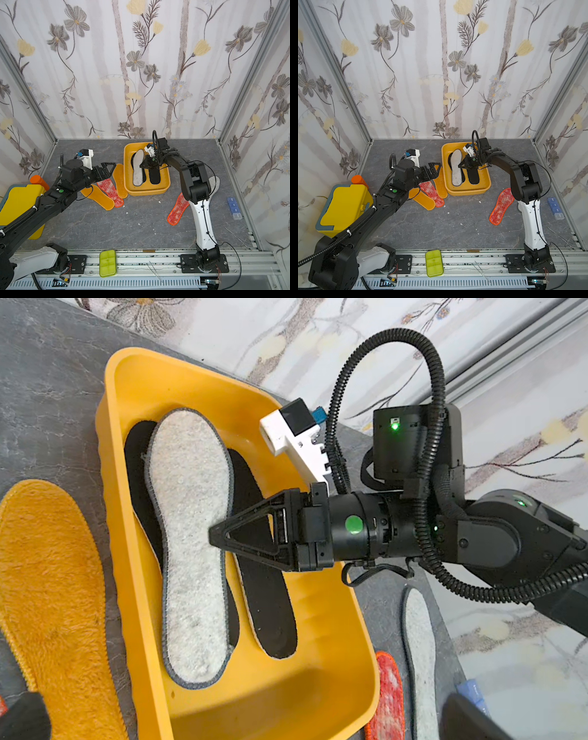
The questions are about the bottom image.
<question>If I wanted my jaws lined up with the felt insole located at (192, 546), how far would I slide sideways? No need to be exact.</question>
<answer>left by 48 mm</answer>
<question>How far is the felt insole located at (192, 546) in front of your fingers, counting only the gripper's forward direction? No need to be exact.</question>
<answer>215 mm</answer>
